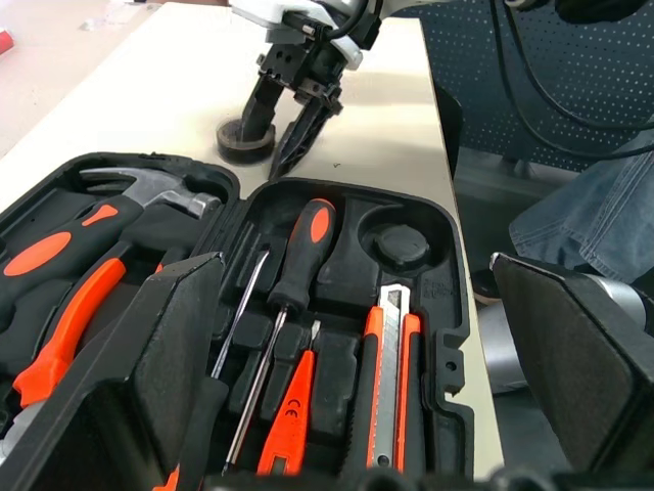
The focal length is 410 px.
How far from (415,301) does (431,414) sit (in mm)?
65

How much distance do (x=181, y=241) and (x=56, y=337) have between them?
8.3cm

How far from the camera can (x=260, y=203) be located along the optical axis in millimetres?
277

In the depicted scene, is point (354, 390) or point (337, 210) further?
point (337, 210)

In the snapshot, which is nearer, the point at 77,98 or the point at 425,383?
the point at 425,383

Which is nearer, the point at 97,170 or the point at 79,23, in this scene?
the point at 97,170

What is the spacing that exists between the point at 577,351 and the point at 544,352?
10 millimetres

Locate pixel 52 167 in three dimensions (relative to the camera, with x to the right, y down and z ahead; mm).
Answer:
(-220, -63, 321)

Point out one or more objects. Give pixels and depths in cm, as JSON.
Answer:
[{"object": "small black tape roll", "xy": [231, 145], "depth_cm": 34.1}]

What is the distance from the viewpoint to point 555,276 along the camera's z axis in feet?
0.26

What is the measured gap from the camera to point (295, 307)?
0.733 feet

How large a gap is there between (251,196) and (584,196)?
0.85 m

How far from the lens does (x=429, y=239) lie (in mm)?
269

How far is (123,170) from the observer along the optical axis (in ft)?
0.97

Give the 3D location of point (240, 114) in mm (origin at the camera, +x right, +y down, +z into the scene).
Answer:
(-84, -129, 394)

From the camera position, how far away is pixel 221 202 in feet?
0.94

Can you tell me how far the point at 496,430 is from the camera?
201 mm

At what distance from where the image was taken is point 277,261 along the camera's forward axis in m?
0.25
